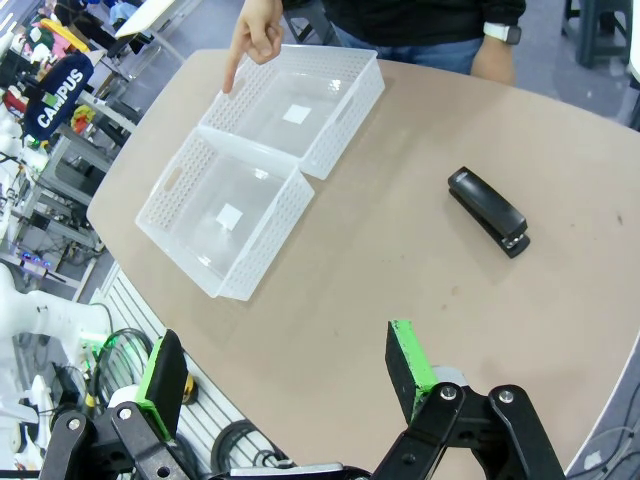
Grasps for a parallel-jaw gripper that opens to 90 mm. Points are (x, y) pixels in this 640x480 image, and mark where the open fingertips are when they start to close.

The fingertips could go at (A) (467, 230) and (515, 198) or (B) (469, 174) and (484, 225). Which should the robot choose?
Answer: A

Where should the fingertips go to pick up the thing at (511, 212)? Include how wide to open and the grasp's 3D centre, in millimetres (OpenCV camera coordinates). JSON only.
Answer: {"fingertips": [[478, 237], [495, 184]], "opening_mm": 70, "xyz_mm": [191, -43, 385]}

